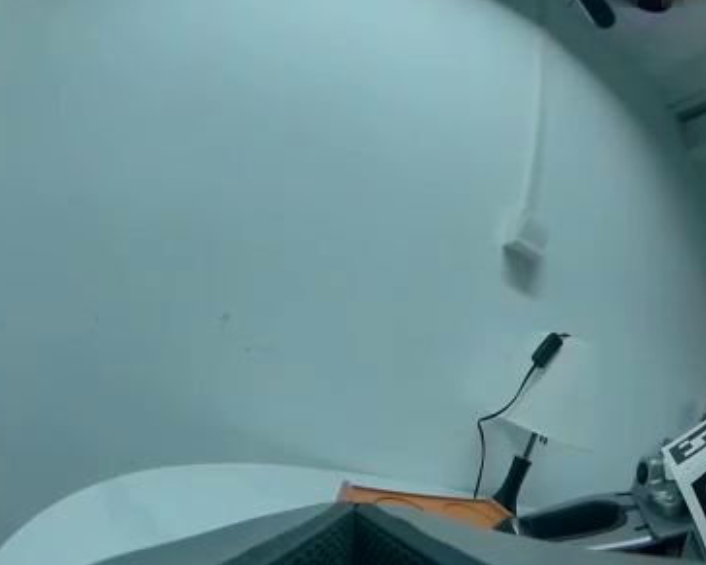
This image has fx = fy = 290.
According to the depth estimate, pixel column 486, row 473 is 20.8 inches from the camera.
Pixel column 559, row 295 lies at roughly 24.8 inches from the camera.
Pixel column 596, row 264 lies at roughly 26.5 inches from the camera.
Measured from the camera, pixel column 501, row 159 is 25.4 inches away.
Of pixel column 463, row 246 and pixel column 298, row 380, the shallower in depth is pixel column 298, row 380.
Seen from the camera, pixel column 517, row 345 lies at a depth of 23.0 inches.
